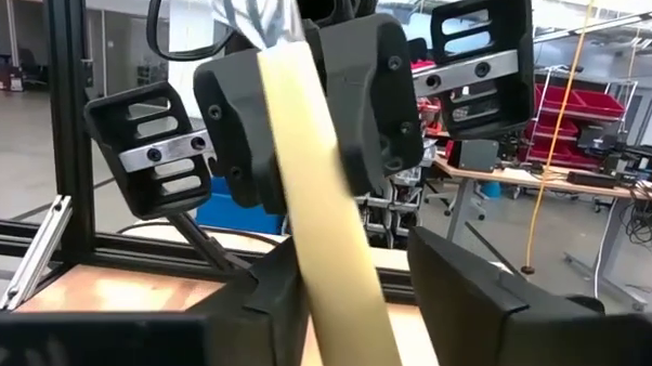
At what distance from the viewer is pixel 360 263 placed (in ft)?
0.250

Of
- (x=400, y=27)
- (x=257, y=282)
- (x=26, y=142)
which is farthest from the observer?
(x=26, y=142)

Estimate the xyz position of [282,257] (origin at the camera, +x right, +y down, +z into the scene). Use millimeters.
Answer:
(-10, 17, 82)

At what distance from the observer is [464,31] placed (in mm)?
146

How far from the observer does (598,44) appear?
4281mm

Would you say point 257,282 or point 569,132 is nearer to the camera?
point 257,282

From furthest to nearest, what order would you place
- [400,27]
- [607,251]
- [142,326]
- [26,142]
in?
1. [26,142]
2. [607,251]
3. [400,27]
4. [142,326]

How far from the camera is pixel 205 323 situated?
35mm

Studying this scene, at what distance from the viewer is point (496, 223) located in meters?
3.446

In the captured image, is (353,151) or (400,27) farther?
(400,27)

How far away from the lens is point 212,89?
129 mm

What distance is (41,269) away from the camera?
45.6 cm

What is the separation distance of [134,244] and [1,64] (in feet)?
18.625

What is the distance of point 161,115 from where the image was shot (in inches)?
6.16

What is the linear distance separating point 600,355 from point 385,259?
61.1 cm

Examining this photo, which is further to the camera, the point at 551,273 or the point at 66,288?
the point at 551,273

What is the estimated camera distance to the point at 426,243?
9.1 centimetres

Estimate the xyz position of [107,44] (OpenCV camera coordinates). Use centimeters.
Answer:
(-264.8, -167.6, 421.3)

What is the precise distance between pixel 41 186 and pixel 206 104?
11.592ft

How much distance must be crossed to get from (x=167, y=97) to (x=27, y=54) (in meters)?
6.007

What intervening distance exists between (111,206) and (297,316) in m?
3.088

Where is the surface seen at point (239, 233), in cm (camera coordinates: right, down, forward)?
(-16.6, 9.7, 67.6)

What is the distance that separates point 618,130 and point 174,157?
5.084 meters
